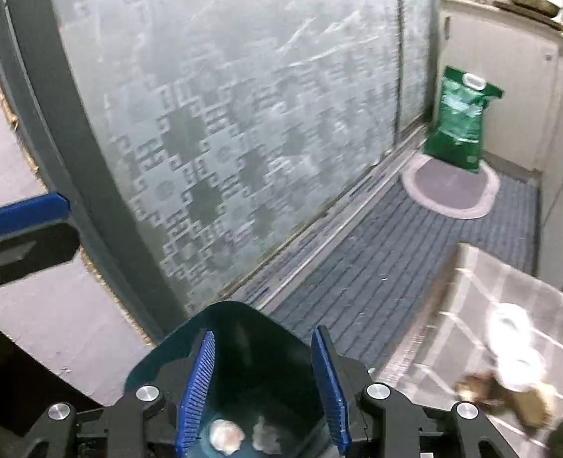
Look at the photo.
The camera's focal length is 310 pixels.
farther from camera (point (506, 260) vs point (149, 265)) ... Point (506, 260).
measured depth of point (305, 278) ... 31.2 inches.
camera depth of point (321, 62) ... 21.4 inches.
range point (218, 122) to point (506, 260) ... 35.7 inches.
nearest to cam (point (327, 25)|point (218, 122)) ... Point (218, 122).
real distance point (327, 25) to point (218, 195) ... 16.0 inches.
